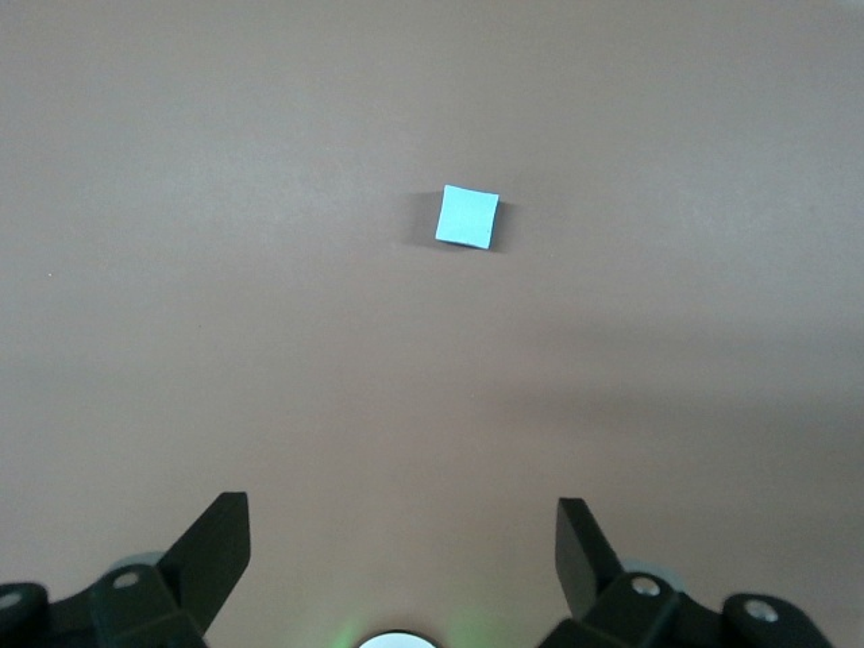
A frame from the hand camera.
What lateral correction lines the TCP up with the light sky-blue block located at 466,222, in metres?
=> Right by 0.042 m
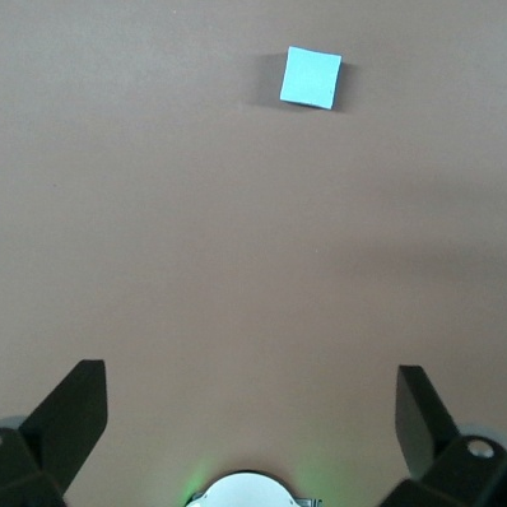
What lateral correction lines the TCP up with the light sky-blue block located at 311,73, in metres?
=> Right by 0.041 m
